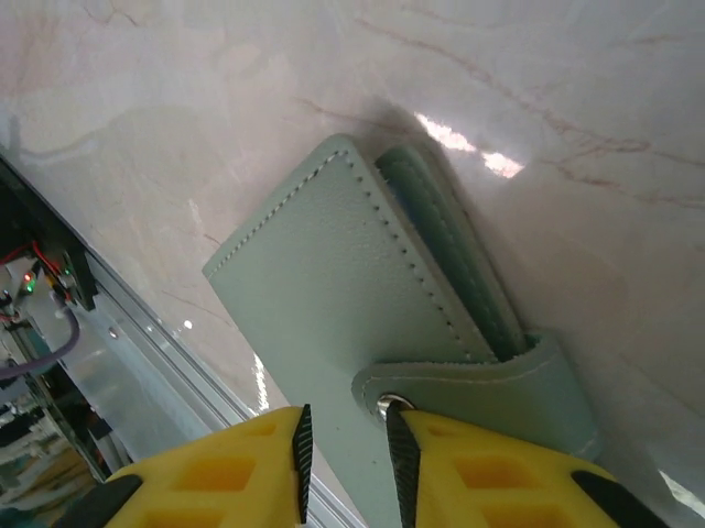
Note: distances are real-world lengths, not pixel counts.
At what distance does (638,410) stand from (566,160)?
0.044 metres

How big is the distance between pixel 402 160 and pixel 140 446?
63.6 centimetres

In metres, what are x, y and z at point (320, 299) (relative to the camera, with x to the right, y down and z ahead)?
(-0.006, 0.008, 0.096)

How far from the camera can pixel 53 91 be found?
189 millimetres

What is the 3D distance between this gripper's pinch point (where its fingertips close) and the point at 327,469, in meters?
0.098

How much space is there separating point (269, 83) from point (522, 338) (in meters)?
0.074

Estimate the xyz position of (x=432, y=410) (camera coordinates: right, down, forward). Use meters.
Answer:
(0.017, 0.028, 0.084)

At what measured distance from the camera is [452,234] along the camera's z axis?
0.076m

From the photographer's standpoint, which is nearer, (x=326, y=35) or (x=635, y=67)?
(x=635, y=67)

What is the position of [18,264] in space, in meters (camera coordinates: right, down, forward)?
(-0.281, -0.001, 0.366)

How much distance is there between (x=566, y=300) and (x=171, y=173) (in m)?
0.129

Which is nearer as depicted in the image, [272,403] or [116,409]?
[272,403]

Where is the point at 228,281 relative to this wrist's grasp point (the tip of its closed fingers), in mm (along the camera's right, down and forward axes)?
(-34, -31, 25)

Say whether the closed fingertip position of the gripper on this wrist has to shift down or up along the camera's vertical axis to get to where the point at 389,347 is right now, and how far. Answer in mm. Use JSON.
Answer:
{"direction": "up", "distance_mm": 19}

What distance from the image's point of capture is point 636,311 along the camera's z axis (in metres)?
0.065

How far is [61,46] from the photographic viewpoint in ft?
0.530

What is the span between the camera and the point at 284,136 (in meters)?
0.100

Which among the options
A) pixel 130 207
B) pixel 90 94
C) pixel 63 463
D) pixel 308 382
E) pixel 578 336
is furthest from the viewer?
pixel 63 463

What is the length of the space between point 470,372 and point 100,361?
495mm

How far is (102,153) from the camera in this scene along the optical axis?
0.602 ft

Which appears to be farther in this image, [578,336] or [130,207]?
[130,207]

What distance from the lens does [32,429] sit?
2.160m

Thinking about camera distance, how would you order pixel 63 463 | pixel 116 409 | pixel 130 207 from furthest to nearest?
pixel 63 463
pixel 116 409
pixel 130 207

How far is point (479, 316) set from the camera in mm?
77

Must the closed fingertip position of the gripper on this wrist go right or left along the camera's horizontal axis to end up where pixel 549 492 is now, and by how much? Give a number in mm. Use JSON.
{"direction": "right", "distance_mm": 26}

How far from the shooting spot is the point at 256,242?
103mm

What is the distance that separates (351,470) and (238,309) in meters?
0.054
